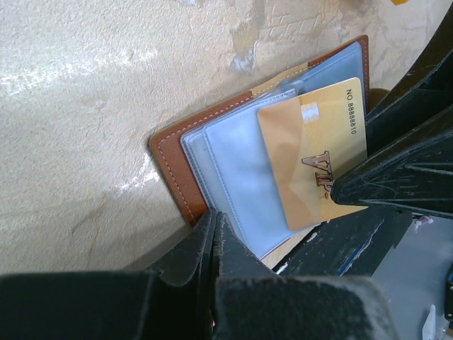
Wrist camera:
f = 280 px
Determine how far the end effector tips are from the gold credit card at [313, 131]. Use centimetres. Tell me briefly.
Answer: Close to 6.8 cm.
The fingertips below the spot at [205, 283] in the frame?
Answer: No.
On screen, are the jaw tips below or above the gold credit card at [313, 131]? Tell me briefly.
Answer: In the picture, the jaw tips are below the gold credit card at [313, 131].
